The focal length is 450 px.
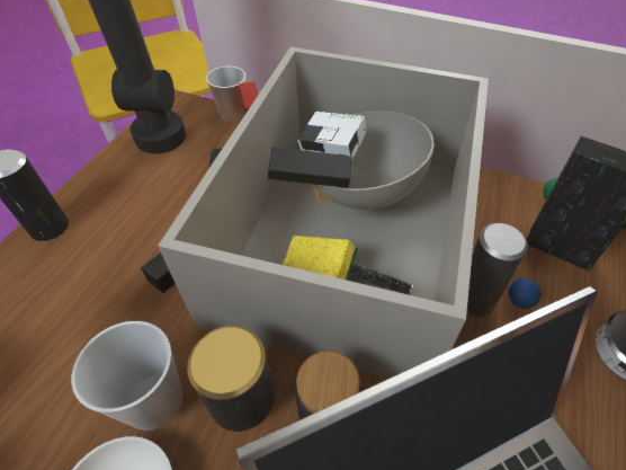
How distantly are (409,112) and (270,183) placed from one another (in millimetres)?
245

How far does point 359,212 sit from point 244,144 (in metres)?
0.215

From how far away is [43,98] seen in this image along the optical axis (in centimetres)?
224.4

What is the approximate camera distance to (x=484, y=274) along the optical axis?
1.669ft

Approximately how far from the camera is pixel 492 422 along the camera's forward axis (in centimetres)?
42.5

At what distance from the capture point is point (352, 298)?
0.418m

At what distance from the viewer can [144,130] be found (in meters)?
0.777

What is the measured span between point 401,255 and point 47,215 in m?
0.497

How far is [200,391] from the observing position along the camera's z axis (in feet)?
1.389

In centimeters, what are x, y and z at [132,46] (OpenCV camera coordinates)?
(-25.9, -27.1, 65.9)

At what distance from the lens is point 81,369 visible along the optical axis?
1.486 ft

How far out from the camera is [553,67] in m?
0.736

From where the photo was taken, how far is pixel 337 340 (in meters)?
0.497

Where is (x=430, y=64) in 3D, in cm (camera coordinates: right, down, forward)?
(22.1, -31.8, 82.1)

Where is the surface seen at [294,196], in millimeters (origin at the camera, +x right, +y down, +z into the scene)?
(-29, -62, 719)
